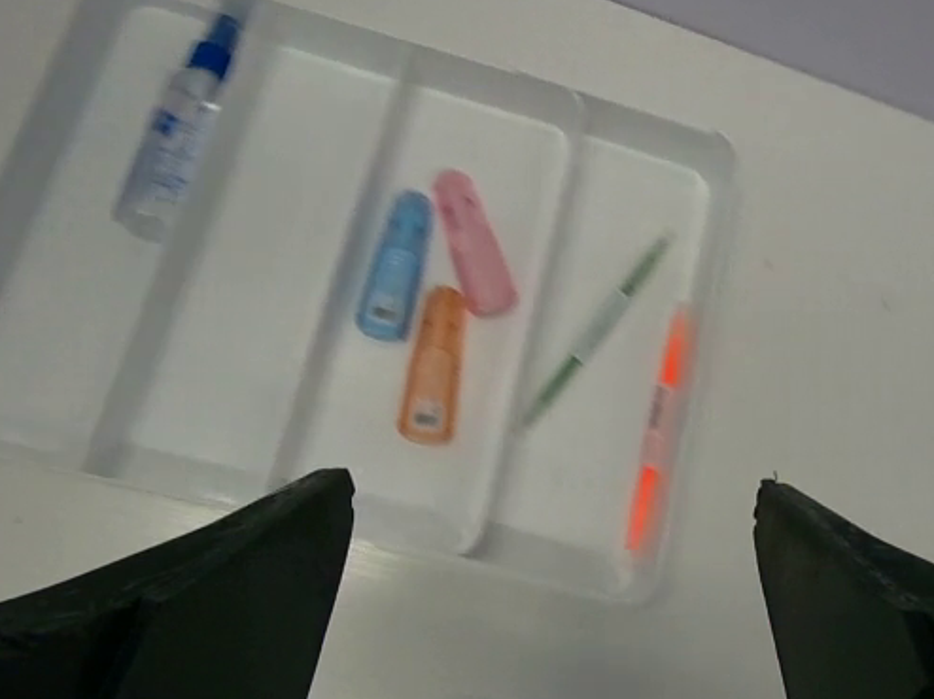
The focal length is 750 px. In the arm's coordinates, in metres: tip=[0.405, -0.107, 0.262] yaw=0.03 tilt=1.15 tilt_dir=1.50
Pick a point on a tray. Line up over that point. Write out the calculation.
Tray: pixel (197, 365)
Spot straight below the gripper: (464, 558)
Offset right in the image ≈ -0.139 m
Offset up in the image ≈ 0.093 m
Image right, in the arm's axes = (cos(yaw), sin(yaw)) = (cos(0.03), sin(0.03)) = (1.000, 0.030)
Image up, in the arm's axes = (-sin(yaw), cos(yaw)) = (-0.030, 1.000)
Move = offset right · image right + offset up · image up = -0.139 · (1.000, 0.030) + 0.093 · (-0.030, 1.000) = (-0.142, 0.089) m
Goal = tip + move = (0.405, -0.107) + (-0.142, 0.089) = (0.263, -0.018) m
Distance to move = √((-0.142)² + 0.089²) = 0.168 m
Lined up already (within 0.02 m)? 0.168 ≥ 0.02, so no
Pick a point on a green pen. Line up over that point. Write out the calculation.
Green pen: pixel (613, 306)
Spot straight below the gripper: (464, 558)
Offset right in the image ≈ 0.077 m
Offset up in the image ≈ 0.142 m
Image right, in the arm's axes = (cos(yaw), sin(yaw)) = (cos(0.03), sin(0.03)) = (1.000, 0.030)
Image up, in the arm's axes = (-sin(yaw), cos(yaw)) = (-0.030, 1.000)
Move = offset right · image right + offset up · image up = 0.077 · (1.000, 0.030) + 0.142 · (-0.030, 1.000) = (0.073, 0.144) m
Goal = tip + move = (0.405, -0.107) + (0.073, 0.144) = (0.478, 0.037) m
Distance to move = √(0.073² + 0.144²) = 0.161 m
Lined up already (within 0.02 m)? 0.161 ≥ 0.02, so no
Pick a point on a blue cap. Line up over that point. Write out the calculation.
Blue cap: pixel (214, 51)
Spot straight below the gripper: (464, 558)
Offset right in the image ≈ -0.149 m
Offset up in the image ≈ 0.268 m
Image right, in the arm's axes = (cos(yaw), sin(yaw)) = (cos(0.03), sin(0.03)) = (1.000, 0.030)
Image up, in the arm's axes = (-sin(yaw), cos(yaw)) = (-0.030, 1.000)
Move = offset right · image right + offset up · image up = -0.149 · (1.000, 0.030) + 0.268 · (-0.030, 1.000) = (-0.157, 0.264) m
Goal = tip + move = (0.405, -0.107) + (-0.157, 0.264) = (0.248, 0.157) m
Distance to move = √((-0.157)² + 0.264²) = 0.307 m
Lined up already (within 0.02 m)? 0.307 ≥ 0.02, so no
